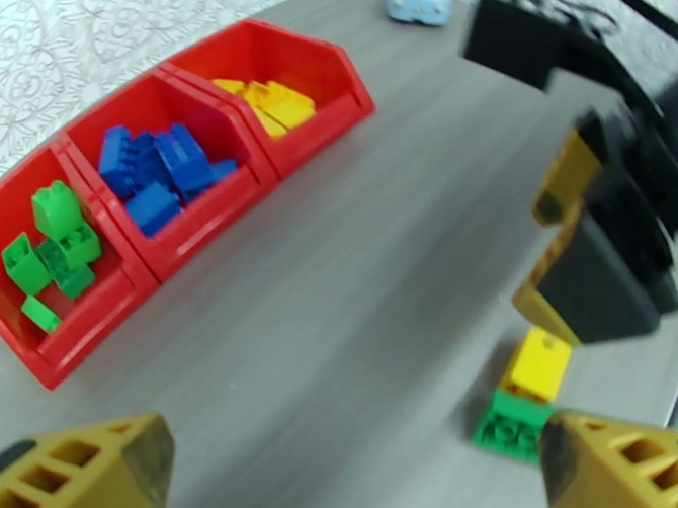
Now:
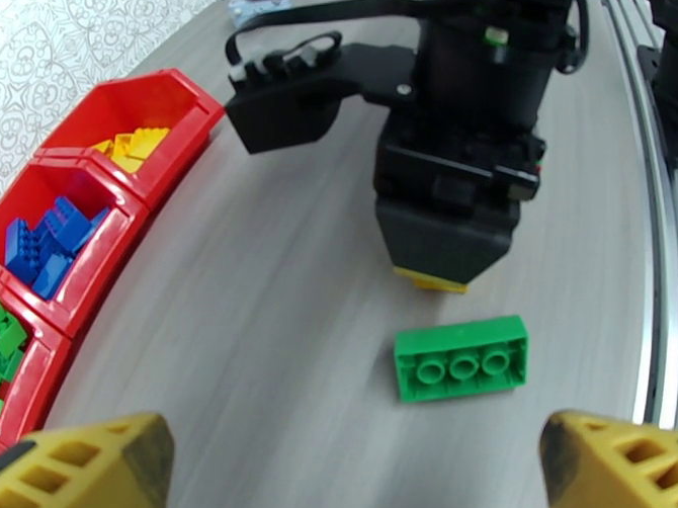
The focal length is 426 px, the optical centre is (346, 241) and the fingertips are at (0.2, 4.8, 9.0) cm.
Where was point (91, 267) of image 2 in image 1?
[205, 217]
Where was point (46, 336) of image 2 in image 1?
[134, 271]
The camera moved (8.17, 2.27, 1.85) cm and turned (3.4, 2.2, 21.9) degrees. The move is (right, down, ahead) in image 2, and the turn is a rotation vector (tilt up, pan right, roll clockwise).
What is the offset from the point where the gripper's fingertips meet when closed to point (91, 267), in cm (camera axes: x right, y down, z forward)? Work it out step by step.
Same point in image 1: (205, 217)
Lens distortion: too large to triangulate
Depth by eye ≈ 27.2 cm
Right of the camera ≈ -19.1 cm
Down from the camera ≈ 2.0 cm
Offset = (right, down, depth) - fingertips = (-19.1, 2.0, 27.2) - (0.2, 4.8, 9.0) = (-19.3, -2.8, 18.2) cm
Would the fingertips close on that exact spot? no
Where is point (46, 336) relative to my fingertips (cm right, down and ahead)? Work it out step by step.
Same point in image 1: (134, 271)
Lens distortion: too large to triangulate
Depth by eye ≈ 23.5 cm
Right of the camera ≈ -21.4 cm
Down from the camera ≈ 6.8 cm
Offset = (right, down, depth) - fingertips = (-21.4, 6.8, 23.5) - (0.2, 4.8, 9.0) = (-21.6, 2.0, 14.5) cm
Would the fingertips close on that exact spot? no
